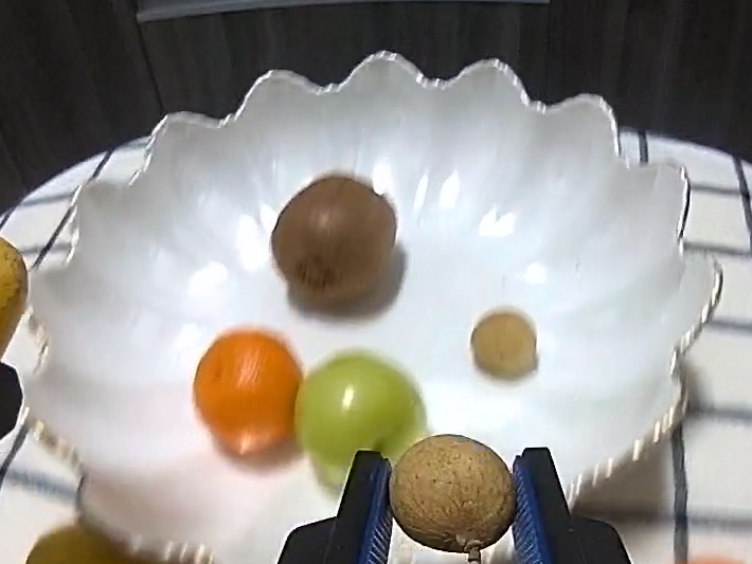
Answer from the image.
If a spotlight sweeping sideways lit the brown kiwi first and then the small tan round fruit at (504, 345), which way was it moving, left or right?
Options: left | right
right
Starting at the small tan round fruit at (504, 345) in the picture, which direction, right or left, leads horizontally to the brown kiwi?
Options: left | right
left
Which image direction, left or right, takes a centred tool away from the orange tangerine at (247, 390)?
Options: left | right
right
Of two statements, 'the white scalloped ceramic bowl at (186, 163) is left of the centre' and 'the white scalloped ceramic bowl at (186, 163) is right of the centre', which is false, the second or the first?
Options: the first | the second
the second
